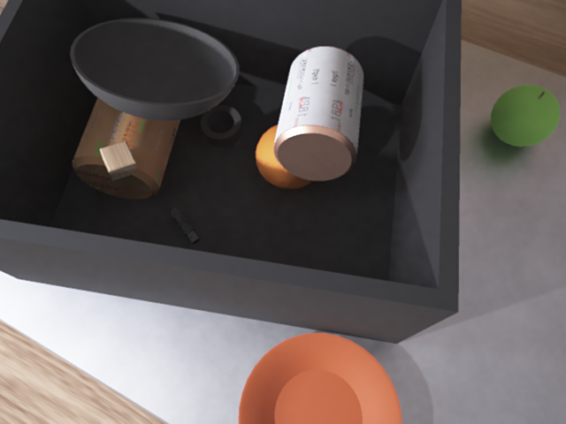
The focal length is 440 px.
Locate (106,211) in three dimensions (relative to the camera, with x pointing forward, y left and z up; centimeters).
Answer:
(49.6, 19.8, 0.1)

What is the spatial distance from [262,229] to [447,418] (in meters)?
0.26

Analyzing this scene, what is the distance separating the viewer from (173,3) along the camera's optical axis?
46.1 centimetres

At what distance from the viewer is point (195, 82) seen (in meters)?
0.47

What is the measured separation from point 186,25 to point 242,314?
0.31 meters

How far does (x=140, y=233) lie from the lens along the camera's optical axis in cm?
48.5

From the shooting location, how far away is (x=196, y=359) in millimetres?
436

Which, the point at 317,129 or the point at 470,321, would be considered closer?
the point at 317,129

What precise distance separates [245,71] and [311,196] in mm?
177

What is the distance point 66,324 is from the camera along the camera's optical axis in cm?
45.0

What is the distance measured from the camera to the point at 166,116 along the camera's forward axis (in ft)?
1.25

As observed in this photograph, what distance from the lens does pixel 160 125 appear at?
461 millimetres

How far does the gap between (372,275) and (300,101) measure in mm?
198

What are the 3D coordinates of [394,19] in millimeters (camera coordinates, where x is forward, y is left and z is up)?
(436, -109, 188)

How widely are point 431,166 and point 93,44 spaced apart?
33.4cm

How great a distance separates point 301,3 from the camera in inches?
17.17

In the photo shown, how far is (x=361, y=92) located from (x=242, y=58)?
0.17m

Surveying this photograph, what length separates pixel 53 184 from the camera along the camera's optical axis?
484 mm

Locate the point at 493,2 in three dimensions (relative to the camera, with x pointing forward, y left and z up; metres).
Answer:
(0.758, -0.358, 0.356)
